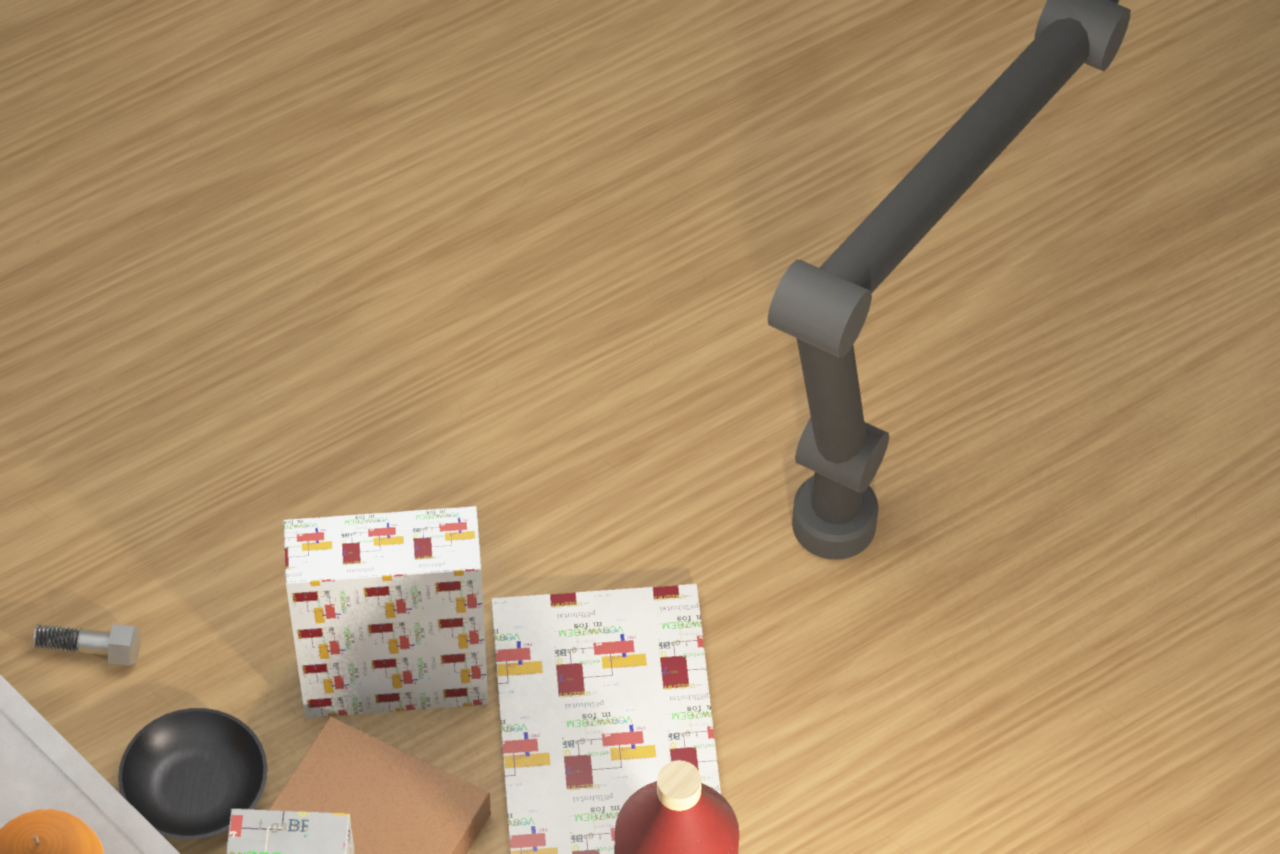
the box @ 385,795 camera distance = 2.6m.
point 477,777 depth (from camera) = 2.7m.
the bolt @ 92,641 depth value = 2.7m.
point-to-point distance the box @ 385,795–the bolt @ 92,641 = 0.3m.
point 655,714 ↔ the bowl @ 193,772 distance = 0.4m.
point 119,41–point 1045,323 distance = 0.9m.
